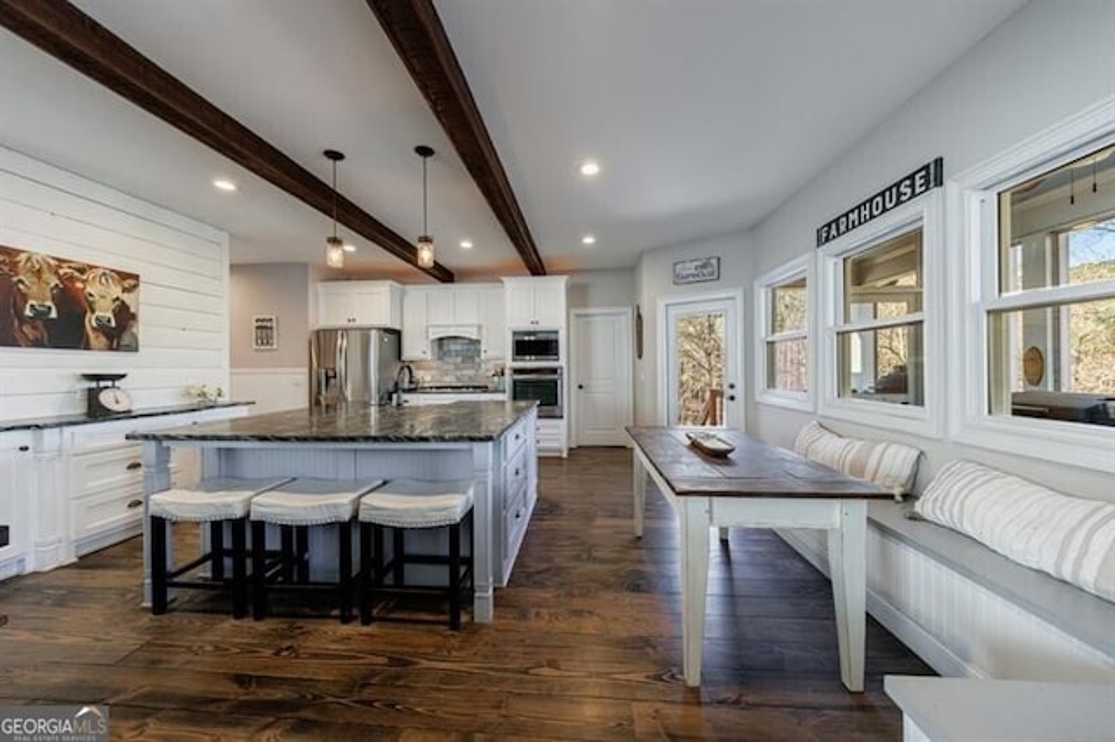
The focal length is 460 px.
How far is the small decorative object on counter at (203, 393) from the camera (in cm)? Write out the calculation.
Edges: (185, 393), (224, 393)
Physical span ~ 35.8 cm
Span in pixels = 224 - 185 = 39 px
Distance = focal length * physical span / span in pixels = 460 * 35.8 / 39 = 422.3 cm
